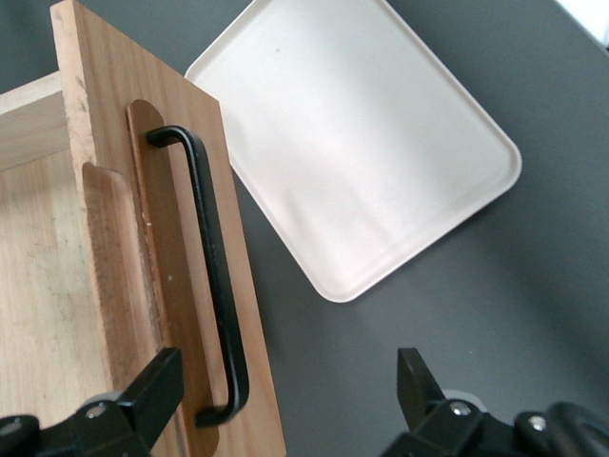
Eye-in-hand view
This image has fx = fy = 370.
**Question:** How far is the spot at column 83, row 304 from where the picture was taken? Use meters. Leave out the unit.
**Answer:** 0.264

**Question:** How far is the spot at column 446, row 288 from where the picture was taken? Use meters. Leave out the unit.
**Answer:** 0.408

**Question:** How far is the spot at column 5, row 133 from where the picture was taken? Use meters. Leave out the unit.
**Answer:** 0.243

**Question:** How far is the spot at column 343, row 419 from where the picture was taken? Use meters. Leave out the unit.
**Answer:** 0.442

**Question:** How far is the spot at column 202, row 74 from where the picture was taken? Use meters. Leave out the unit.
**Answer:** 0.504

